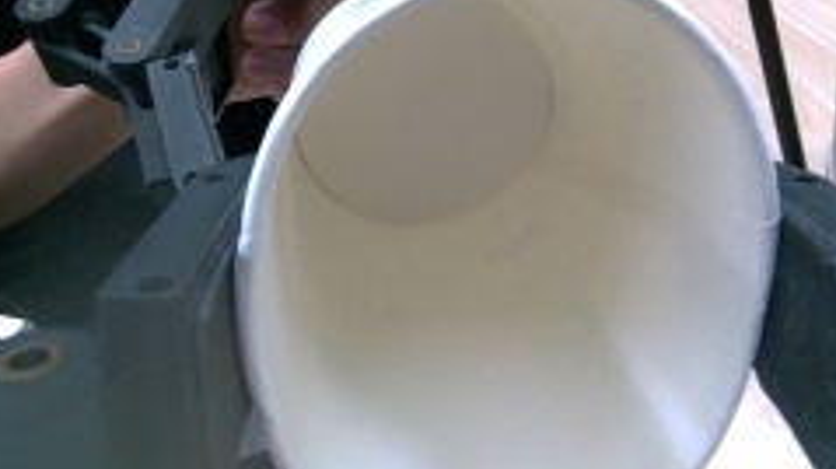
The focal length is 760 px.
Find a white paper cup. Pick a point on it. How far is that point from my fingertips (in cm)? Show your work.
Where the fingertips would meet: pixel (491, 218), depth ≈ 11.2 cm
White paper cup: pixel (512, 208), depth ≈ 15.6 cm
Forward = object depth - fingertip depth = 15.6 - 11.2 = 4.4 cm
Right of the fingertips ≈ 0.8 cm
Down from the fingertips ≈ 0.1 cm
Straight-line distance = sqrt(forward^2 + right^2 + down^2) = sqrt(4.4^2 + 0.8^2 + 0.1^2) = 4.5 cm
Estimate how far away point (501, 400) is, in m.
0.11
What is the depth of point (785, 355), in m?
0.09
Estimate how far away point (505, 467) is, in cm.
9.9
